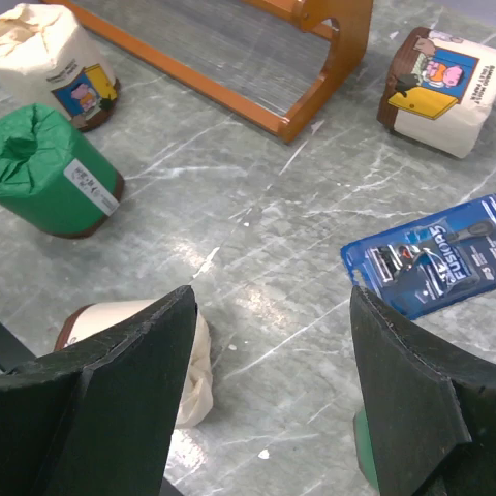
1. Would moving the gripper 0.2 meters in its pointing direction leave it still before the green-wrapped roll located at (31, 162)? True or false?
True
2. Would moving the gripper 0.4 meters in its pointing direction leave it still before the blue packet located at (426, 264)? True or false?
False
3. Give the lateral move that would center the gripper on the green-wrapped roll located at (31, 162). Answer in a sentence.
Laterally, the green-wrapped roll located at (31, 162) lies away from the gripper tips by 25.0 centimeters to the left.
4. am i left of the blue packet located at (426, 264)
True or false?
True
